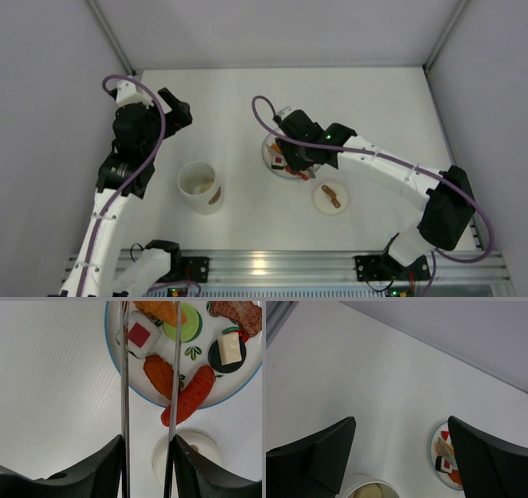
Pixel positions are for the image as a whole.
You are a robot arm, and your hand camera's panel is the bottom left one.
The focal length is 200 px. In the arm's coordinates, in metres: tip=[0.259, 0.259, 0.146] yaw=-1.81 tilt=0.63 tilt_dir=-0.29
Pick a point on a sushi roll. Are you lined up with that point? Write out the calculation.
Sushi roll: at (139, 334)
Where the gripper would land, going straight down: (144, 402)
Offset right in the picture ≈ -0.007 m
Offset up in the picture ≈ 0.086 m
Picture right, in the arm's axes = (cos(yaw), sin(yaw)) = (cos(-1.81), sin(-1.81)) = (-0.237, -0.972)
Picture up, in the arm's axes = (-sin(yaw), cos(yaw)) = (0.972, -0.237)
Move = offset right × picture right + offset up × picture up = -0.007 × (-0.237, -0.972) + 0.086 × (0.972, -0.237) = (0.085, -0.014) m
New position = tip + move = (0.259, 0.259) + (0.085, -0.014) = (0.344, 0.245) m
Length of the move = √(0.085² + (-0.014)²) = 0.086 m
Lined up (within 0.02 m)? 0.086 ≥ 0.02, so no
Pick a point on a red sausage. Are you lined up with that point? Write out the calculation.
Red sausage: at (190, 397)
Where the gripper would land, going straight down: (144, 402)
Offset right in the picture ≈ 0.054 m
Offset up in the picture ≈ 0.016 m
Picture right, in the arm's axes = (cos(yaw), sin(yaw)) = (cos(-1.81), sin(-1.81)) = (-0.237, -0.972)
Picture up, in the arm's axes = (-sin(yaw), cos(yaw)) = (0.972, -0.237)
Move = offset right × picture right + offset up × picture up = 0.054 × (-0.237, -0.972) + 0.016 × (0.972, -0.237) = (0.003, -0.056) m
New position = tip + move = (0.259, 0.259) + (0.003, -0.056) = (0.262, 0.203) m
Length of the move = √(0.003² + (-0.056)²) = 0.056 m
Lined up (within 0.02 m)? 0.056 ≥ 0.02, so no
